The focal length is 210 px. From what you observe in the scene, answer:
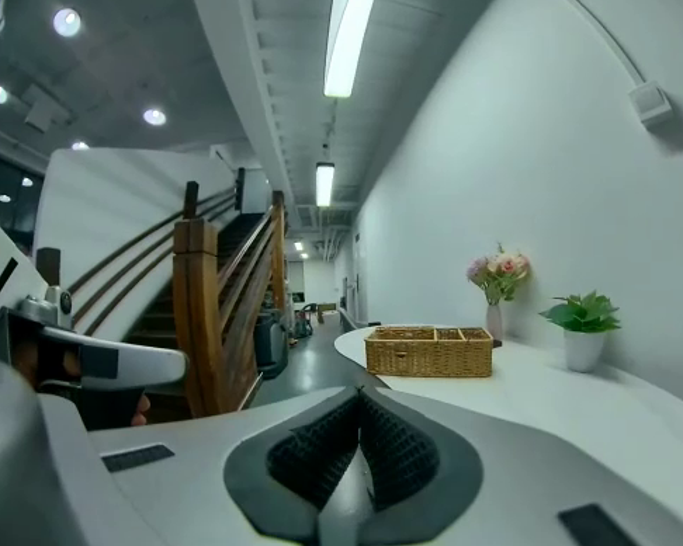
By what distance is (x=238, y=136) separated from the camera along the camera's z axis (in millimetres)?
3418

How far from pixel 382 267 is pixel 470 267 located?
1741mm

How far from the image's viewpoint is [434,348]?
448 mm

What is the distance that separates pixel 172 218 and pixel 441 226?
3.542 metres

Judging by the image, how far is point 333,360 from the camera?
280.8 centimetres

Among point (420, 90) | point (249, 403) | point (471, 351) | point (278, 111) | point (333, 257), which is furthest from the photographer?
point (333, 257)

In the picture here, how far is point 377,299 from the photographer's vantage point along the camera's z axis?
265.8 cm

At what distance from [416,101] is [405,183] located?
66.5cm

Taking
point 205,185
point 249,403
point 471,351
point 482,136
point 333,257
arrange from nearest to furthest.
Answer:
point 471,351 → point 482,136 → point 249,403 → point 205,185 → point 333,257

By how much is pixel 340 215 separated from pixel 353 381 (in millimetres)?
3520

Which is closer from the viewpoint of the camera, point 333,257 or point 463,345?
point 463,345

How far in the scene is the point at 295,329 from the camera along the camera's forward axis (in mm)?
3997

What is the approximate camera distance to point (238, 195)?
5101mm

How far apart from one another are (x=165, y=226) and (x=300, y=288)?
294.5 centimetres

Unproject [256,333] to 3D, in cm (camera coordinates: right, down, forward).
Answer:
(-92.2, 64.1, 217.6)

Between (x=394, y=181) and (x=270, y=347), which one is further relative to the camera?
(x=270, y=347)

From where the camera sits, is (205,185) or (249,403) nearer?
(249,403)

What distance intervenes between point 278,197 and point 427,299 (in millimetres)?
2749

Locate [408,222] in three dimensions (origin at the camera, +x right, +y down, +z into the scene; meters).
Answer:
(0.534, -0.414, 1.649)

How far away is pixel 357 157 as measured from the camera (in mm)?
2790

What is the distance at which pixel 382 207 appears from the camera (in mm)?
2354

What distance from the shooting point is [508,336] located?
644 millimetres

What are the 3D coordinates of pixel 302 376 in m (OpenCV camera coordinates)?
(-0.460, 1.194, 2.291)
